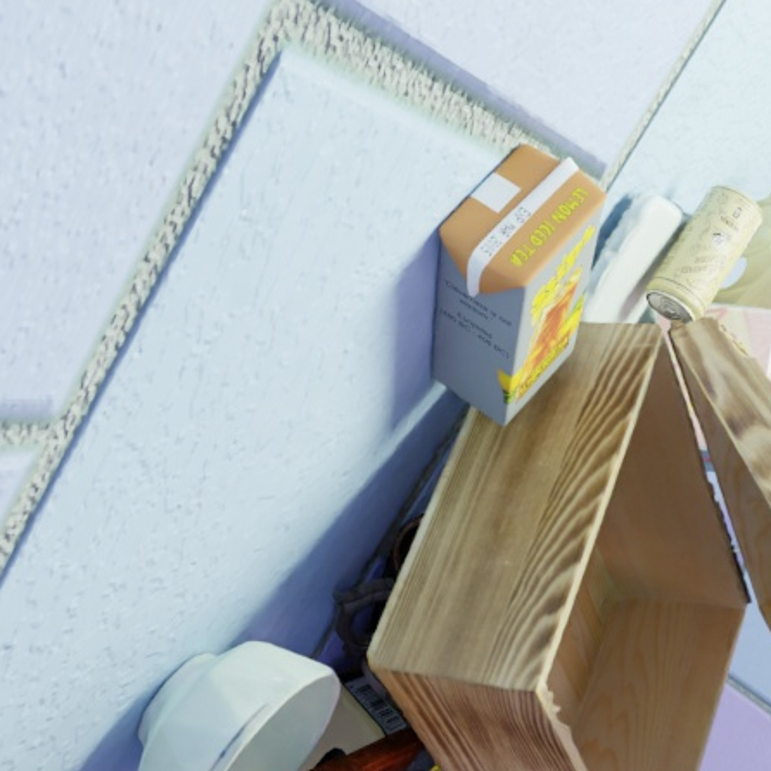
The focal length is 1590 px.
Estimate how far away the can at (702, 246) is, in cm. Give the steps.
Endpoints: (743, 192), (660, 320)
Physical span ≈ 9.3 cm
Span in pixels = sqrt((743 - 660)^2 + (320 - 192)^2) = 153 px
Distance = focal length * physical span / span in pixels = 1590 * 9.3 / 153 = 96.6 cm
